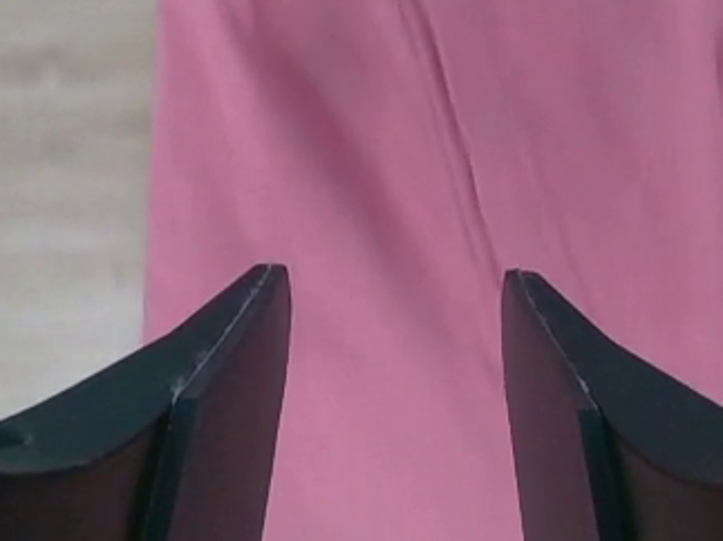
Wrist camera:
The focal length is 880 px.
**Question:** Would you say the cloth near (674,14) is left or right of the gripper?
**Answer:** right

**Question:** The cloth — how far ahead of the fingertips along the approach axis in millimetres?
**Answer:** 113

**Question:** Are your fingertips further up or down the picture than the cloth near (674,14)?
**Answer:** down

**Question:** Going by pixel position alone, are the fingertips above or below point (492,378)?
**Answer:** above

